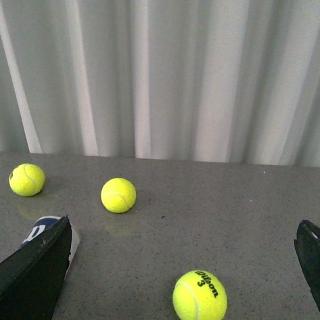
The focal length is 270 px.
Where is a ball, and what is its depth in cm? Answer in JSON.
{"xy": [198, 298], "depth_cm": 31.9}
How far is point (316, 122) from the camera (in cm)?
69.0
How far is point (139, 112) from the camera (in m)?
0.675
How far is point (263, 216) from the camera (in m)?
0.537
